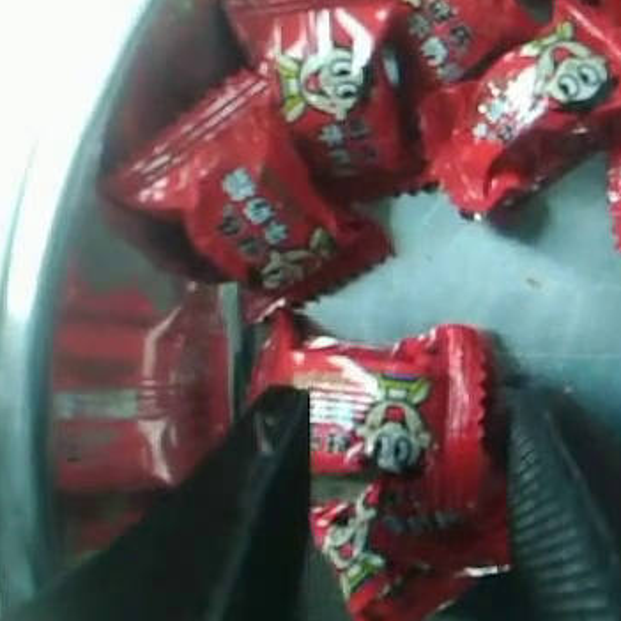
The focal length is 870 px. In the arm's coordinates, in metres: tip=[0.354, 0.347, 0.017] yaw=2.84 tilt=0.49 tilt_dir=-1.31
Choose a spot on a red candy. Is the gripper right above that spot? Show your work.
Red candy: at (386, 404)
Where the gripper would land: (439, 429)
Error right in the image ≈ -0.008 m
Error up in the image ≈ 0.004 m
Image right, in the arm's axes = (cos(yaw), sin(yaw)) = (cos(2.84), sin(2.84)) = (-0.955, 0.297)
Image up, in the arm's axes = (-sin(yaw), cos(yaw)) = (-0.297, -0.955)
Move = error right × image right + error up × image up = -0.008 × (-0.955, 0.297) + 0.004 × (-0.297, -0.955) = (0.006, -0.006) m
Goal = tip + move = (0.354, 0.347) + (0.006, -0.006) = (0.360, 0.341) m
Distance to move = √(0.006² + (-0.006)²) = 0.008 m
Lined up (within 0.02 m)? 0.008 < 0.02, so yes
